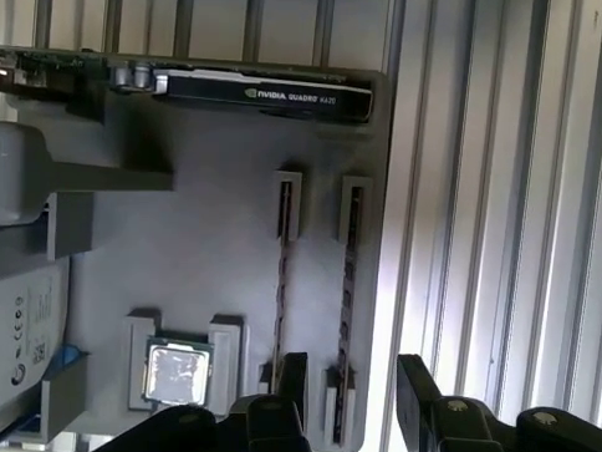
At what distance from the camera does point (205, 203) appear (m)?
The camera is 0.272 m from point (205, 203).
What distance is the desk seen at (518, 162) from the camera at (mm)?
269 mm.
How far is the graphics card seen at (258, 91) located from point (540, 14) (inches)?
Somewhere around 6.9 in.
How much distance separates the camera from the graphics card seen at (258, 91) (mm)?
195 mm or so.
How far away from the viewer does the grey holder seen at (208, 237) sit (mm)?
Roughly 273 mm from the viewpoint.
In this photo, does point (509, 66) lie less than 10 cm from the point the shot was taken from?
no
